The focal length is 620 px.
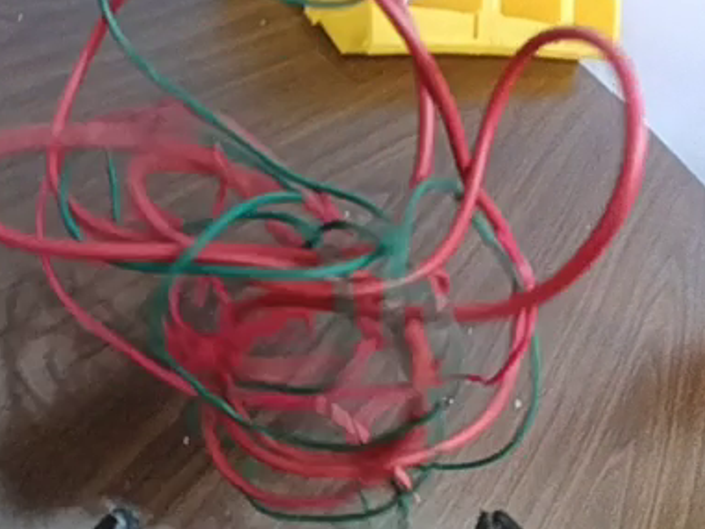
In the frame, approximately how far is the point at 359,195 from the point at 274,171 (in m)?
0.05

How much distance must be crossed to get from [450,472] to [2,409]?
0.17 m

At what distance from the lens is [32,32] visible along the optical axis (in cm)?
26.6

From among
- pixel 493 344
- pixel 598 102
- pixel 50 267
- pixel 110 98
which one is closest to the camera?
pixel 50 267

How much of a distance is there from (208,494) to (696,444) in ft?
0.96

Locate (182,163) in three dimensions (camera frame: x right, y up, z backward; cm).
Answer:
(-7.5, 4.4, -26.4)

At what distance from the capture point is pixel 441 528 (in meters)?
0.22

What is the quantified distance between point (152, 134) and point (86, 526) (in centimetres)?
17.2

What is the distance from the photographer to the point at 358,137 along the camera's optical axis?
337mm

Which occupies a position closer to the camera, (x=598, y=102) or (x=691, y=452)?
(x=691, y=452)

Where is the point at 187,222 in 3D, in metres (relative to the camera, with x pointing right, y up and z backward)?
(-0.068, 0.017, -0.249)

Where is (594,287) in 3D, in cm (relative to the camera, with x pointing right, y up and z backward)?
(15.0, -1.6, -36.5)

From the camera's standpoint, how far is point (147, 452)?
189mm

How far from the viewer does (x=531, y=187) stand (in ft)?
1.29

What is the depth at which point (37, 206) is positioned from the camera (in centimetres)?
21.8

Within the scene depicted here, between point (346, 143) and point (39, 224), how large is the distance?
170 mm

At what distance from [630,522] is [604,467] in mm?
32

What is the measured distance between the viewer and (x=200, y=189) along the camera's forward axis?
26.2cm

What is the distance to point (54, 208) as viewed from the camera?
8.70 inches

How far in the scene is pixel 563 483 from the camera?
0.26 metres

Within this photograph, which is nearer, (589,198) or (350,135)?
(350,135)

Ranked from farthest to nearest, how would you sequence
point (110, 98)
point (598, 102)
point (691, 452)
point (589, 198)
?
1. point (598, 102)
2. point (589, 198)
3. point (691, 452)
4. point (110, 98)
